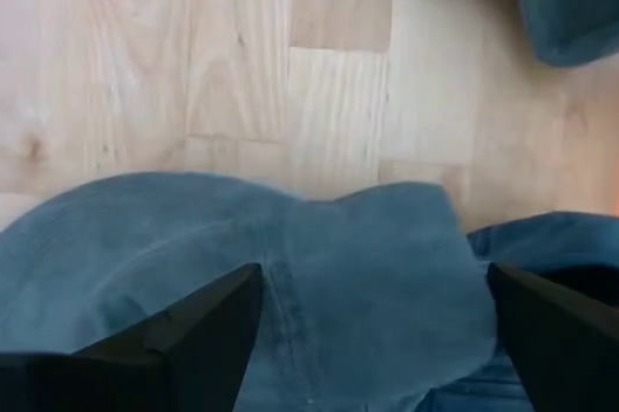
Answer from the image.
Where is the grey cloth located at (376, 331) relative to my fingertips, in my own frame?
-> right 0.2cm; down 1.6cm; back 0.3cm
